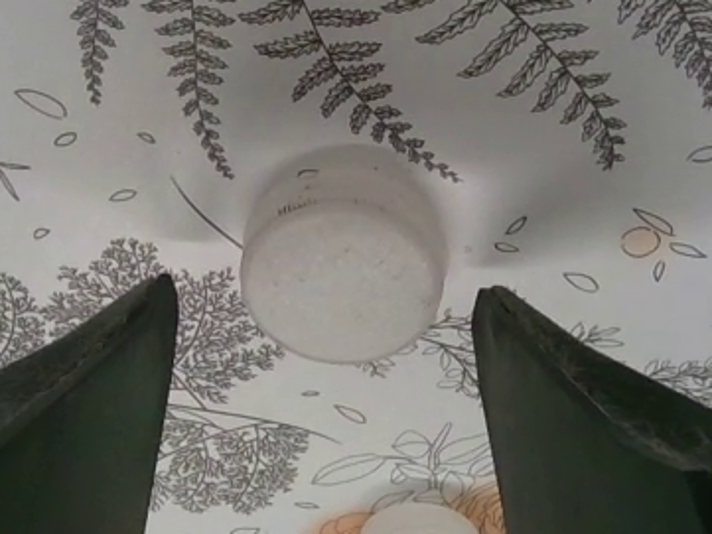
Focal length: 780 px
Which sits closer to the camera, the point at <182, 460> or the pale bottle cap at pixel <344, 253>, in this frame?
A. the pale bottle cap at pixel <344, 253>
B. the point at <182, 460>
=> A.
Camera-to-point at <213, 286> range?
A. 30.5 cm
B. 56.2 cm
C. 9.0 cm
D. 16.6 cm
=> D.
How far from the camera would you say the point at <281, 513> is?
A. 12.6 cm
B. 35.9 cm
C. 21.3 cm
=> C.
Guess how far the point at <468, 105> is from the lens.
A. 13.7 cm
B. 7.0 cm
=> A.
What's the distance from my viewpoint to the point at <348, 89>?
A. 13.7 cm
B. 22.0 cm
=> A.
